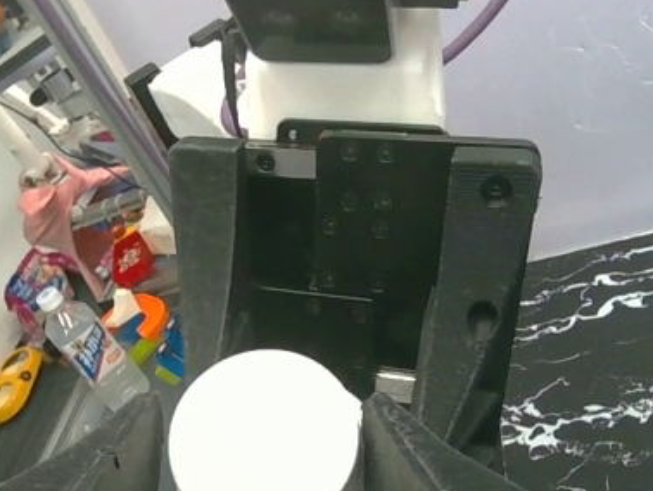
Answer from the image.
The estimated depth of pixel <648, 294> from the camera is 707 millimetres.
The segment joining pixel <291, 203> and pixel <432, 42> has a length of 61 millimetres.
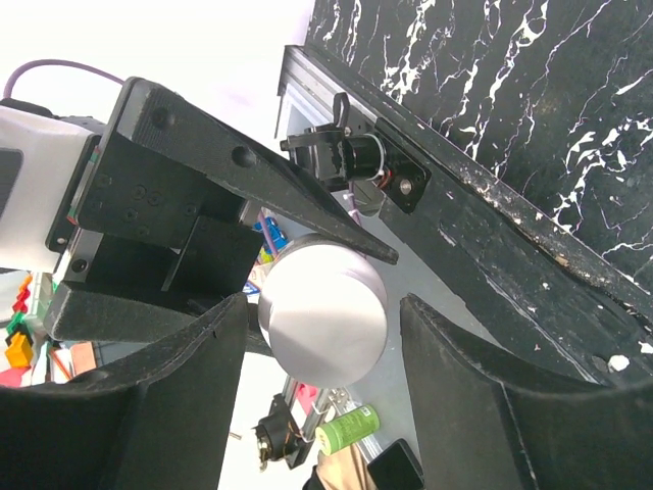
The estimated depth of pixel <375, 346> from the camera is 131 millimetres.
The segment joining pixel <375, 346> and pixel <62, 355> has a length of 2724 millimetres.
